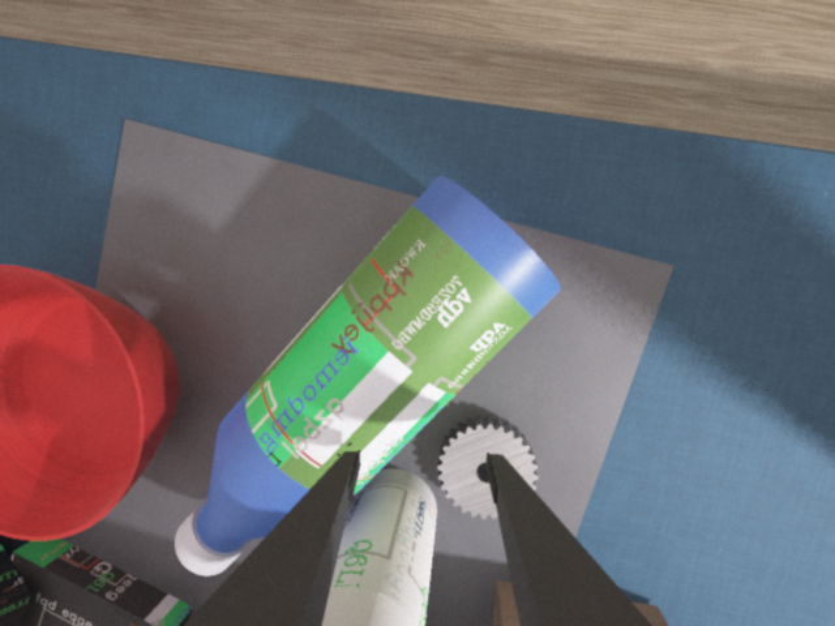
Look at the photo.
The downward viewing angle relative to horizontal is 81°.
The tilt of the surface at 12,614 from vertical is 20°.
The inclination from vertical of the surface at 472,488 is 90°.
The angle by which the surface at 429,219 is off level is 39°.
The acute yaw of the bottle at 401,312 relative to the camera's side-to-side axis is 47°.
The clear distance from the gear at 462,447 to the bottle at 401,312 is 2.2 cm.
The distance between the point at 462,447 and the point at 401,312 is 9.0 cm.
